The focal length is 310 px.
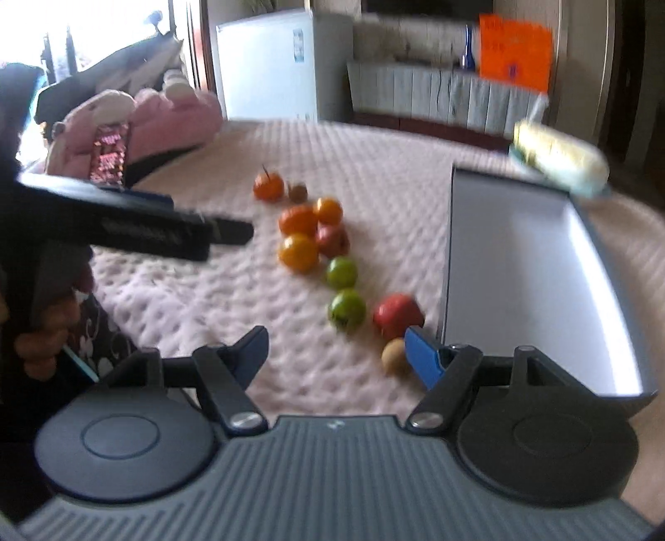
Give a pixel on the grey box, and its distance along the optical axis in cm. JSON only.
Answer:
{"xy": [520, 270], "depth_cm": 26.2}

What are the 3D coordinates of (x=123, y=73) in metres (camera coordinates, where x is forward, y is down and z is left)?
(0.838, -0.724, 0.851)

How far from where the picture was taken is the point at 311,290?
25.9cm

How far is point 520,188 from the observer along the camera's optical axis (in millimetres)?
352

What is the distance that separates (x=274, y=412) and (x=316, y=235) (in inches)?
7.18

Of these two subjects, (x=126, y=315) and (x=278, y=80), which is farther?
(x=278, y=80)

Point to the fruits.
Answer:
(312, 232)

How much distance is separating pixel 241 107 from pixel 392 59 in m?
1.155

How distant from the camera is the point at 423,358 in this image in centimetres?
10.6

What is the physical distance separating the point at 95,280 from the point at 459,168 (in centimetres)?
44.1

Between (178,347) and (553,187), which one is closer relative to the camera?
(178,347)

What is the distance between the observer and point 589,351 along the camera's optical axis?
0.601 ft

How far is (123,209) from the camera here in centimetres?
10.3

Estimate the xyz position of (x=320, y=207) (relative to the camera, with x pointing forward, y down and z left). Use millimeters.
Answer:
(322, -50, 19)

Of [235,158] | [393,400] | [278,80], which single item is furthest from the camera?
[278,80]

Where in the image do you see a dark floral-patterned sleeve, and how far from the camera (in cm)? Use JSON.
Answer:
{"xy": [98, 333], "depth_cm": 22.6}

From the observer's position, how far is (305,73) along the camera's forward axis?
5.342ft

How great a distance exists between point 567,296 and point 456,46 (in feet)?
6.797

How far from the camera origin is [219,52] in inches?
68.57

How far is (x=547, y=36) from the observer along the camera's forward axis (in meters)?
0.961
